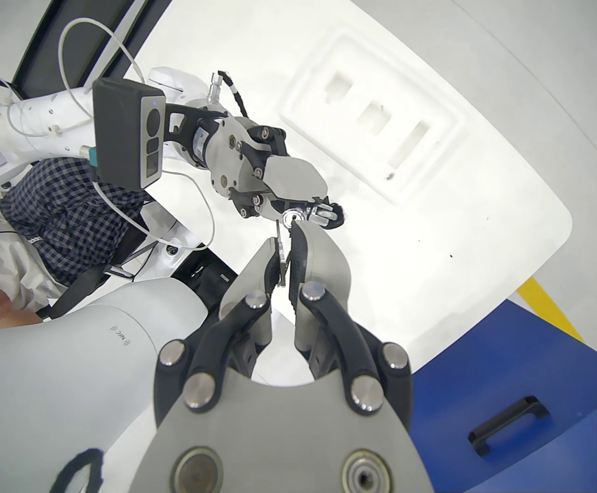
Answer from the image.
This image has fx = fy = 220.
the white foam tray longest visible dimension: 34 centimetres.
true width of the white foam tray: 23 centimetres.
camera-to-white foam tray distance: 40 centimetres.
